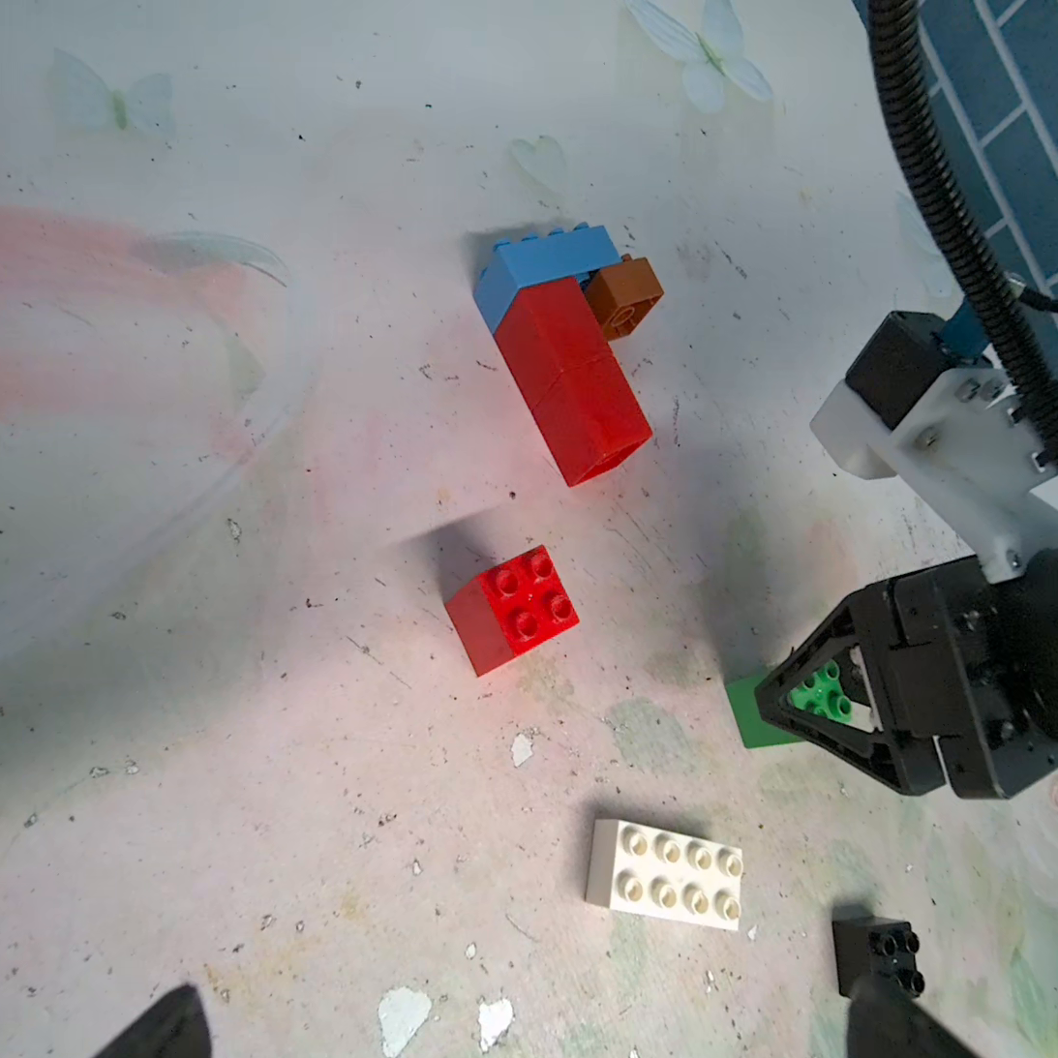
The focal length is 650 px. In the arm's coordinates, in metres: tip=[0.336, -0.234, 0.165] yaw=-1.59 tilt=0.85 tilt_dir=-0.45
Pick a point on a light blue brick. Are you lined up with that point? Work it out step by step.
Light blue brick: pixel (532, 259)
Where the gripper would land if lowered straight down: (339, 893)
Error right in the image ≈ 0.057 m
Error up in the image ≈ 0.243 m
Image right, in the arm's axes = (cos(yaw), sin(yaw)) = (cos(-1.59), sin(-1.59)) = (-0.019, -1.000)
Image up, in the arm's axes = (-sin(yaw), cos(yaw)) = (1.000, -0.019)
Move = error right · image right + error up · image up = 0.057 · (-0.019, -1.000) + 0.243 · (1.000, -0.019) = (0.242, -0.062) m
Target = tip + move = (0.336, -0.234) + (0.242, -0.062) = (0.578, -0.296) m
Length of the move = √(0.242² + (-0.062)²) = 0.250 m
Lined up (within 0.02 m)? 0.250 ≥ 0.02, so no
